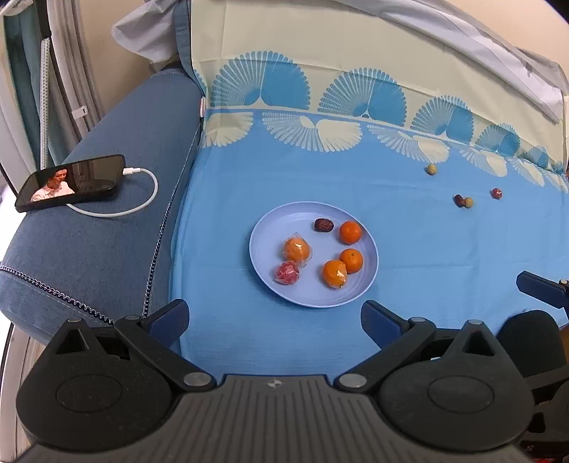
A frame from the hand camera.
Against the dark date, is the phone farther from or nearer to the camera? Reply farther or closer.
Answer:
Closer.
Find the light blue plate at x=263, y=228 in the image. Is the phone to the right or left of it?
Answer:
Left.
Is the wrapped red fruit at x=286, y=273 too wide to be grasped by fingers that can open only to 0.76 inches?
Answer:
Yes.
